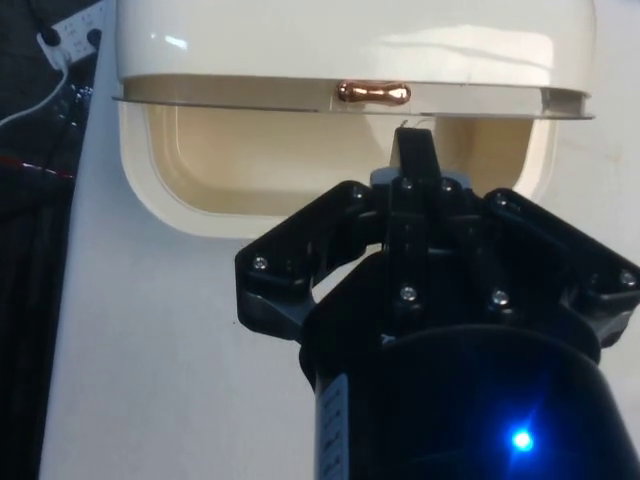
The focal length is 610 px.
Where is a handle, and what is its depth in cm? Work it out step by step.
Position in the image: (371, 94)
Opposite edges: (336, 92), (410, 94)
Size in the image = sqrt((410 - 336)**2 + (94 - 92)**2) = 74 px
Actual size ~ 4.4 cm
Depth = focal length * actual size / size in the image = 610 * 4.4 / 74 = 36.3 cm
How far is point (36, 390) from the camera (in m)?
1.38
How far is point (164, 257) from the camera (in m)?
0.65
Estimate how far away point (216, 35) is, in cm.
34.9
